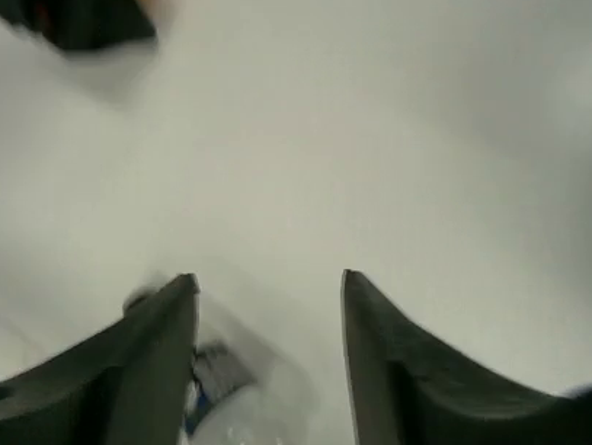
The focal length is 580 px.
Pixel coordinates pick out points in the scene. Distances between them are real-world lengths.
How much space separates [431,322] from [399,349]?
278mm

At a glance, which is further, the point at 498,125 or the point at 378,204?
the point at 378,204

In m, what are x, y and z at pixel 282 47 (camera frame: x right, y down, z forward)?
(-0.009, -0.122, 0.399)

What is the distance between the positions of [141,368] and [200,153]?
34.0 centimetres

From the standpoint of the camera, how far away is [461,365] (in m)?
0.087

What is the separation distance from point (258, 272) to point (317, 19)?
7.06 inches

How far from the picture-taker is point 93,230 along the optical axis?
46.4 cm

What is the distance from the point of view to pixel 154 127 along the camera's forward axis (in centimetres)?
44.1

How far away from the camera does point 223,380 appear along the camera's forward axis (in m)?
0.363

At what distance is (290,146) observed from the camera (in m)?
0.397

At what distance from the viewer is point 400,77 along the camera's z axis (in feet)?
1.203

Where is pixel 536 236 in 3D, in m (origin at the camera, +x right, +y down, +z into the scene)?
(0.140, 0.008, 0.336)

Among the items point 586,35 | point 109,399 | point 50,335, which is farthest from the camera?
point 50,335

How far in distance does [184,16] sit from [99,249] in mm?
195

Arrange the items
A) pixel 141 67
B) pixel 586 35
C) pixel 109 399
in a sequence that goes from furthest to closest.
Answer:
pixel 141 67 > pixel 586 35 > pixel 109 399

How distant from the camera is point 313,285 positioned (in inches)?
15.35

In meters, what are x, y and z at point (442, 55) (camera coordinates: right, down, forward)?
(0.091, -0.104, 0.356)

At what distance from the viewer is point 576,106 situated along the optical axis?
327 mm

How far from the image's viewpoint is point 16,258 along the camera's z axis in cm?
49.8

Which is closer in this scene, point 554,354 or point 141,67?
point 554,354

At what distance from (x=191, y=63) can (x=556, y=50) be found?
9.86 inches

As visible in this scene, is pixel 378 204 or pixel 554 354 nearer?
pixel 554 354

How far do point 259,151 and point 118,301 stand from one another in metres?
0.168
